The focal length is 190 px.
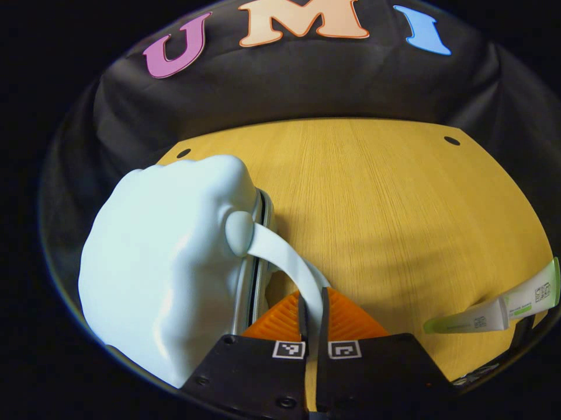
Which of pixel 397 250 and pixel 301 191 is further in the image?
pixel 301 191

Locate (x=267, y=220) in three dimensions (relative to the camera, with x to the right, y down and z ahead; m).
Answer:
(-0.014, 0.013, 0.198)

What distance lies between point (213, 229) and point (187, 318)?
76 millimetres

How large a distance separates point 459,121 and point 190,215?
79.4cm

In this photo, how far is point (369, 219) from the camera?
0.24 metres

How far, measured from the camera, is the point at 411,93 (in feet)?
1.13

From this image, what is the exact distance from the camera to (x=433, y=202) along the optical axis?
0.23m

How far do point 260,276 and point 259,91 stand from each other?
54.8 centimetres

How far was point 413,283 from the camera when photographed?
0.17 m

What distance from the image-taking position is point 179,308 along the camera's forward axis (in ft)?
0.32

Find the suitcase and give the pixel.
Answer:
(170,262)

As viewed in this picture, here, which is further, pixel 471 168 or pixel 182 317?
pixel 471 168

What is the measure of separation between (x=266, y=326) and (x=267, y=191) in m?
0.27

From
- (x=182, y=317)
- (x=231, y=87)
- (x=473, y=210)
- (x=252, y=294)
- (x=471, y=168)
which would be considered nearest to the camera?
(x=182, y=317)

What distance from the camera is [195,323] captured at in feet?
0.32

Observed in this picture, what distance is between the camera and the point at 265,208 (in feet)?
0.66

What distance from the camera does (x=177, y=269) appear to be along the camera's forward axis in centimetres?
10.7

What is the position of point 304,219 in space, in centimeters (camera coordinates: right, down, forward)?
(3.5, 1.5, 27.3)
